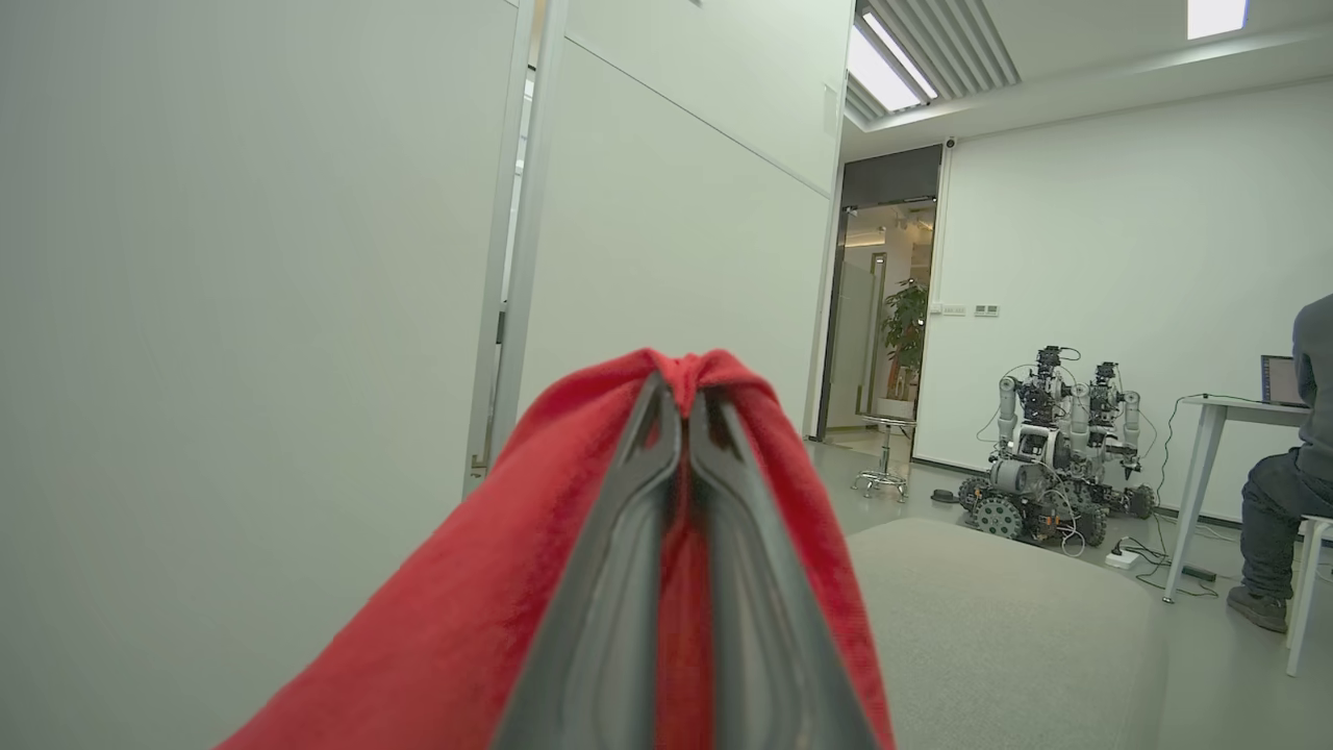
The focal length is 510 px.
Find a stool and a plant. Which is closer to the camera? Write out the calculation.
Stool: at (877, 477), depth ≈ 322.7 cm
Plant: at (904, 303), depth ≈ 428.8 cm
Depths: 322.7 < 428.8
Closer to the camera: stool
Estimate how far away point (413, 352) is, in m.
0.752
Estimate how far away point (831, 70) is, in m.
1.518
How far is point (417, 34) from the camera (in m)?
0.717
